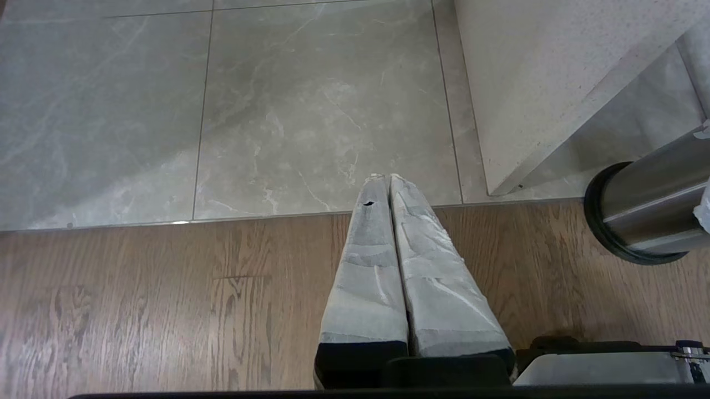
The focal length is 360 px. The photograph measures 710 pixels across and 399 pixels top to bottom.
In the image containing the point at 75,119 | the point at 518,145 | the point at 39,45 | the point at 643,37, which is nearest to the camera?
the point at 643,37

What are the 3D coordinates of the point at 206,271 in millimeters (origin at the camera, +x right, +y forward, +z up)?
(-322, 779, -137)

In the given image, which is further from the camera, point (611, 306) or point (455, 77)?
point (455, 77)

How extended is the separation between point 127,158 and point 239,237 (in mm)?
357

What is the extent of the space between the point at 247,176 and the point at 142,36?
0.539m

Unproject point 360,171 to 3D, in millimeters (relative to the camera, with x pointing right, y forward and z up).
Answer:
(13, 845, 85)

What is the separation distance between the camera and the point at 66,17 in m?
1.009

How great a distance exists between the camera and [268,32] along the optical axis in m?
0.978

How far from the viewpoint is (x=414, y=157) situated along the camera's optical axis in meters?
0.853

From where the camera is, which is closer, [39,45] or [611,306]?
[611,306]

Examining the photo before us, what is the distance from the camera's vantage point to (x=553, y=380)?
47.7 cm

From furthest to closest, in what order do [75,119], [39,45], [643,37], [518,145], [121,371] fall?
1. [39,45]
2. [75,119]
3. [121,371]
4. [518,145]
5. [643,37]

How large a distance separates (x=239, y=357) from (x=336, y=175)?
0.439 metres

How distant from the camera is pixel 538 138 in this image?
0.571 metres

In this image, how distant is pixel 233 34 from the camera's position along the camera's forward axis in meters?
0.980

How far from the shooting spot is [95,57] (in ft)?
3.161

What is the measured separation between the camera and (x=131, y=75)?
0.943 m

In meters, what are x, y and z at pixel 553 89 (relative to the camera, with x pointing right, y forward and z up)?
(0.286, 0.515, 0.171)

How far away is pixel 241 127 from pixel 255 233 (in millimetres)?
275

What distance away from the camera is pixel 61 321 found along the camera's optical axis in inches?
29.88

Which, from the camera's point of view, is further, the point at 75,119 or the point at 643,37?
the point at 75,119

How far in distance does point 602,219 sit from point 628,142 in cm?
23.0

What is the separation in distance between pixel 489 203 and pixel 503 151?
14.4cm
